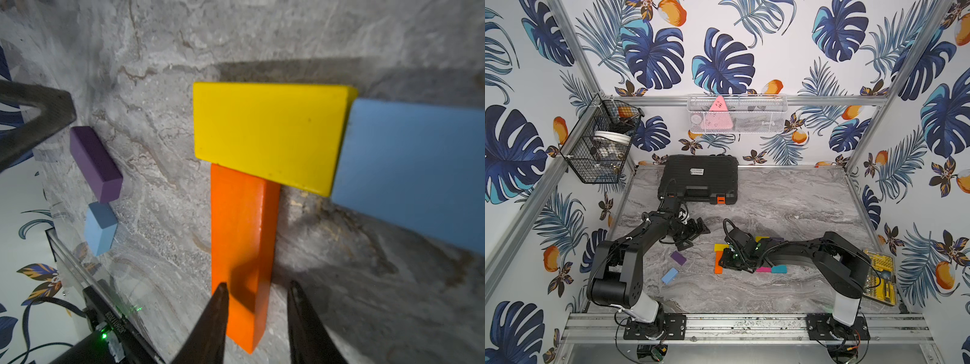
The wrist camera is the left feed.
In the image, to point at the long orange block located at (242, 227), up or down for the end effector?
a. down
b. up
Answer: b
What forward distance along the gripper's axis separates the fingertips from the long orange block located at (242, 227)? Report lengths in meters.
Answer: 0.006 meters
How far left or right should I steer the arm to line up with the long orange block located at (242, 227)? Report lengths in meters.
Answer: Left: 0.008 meters
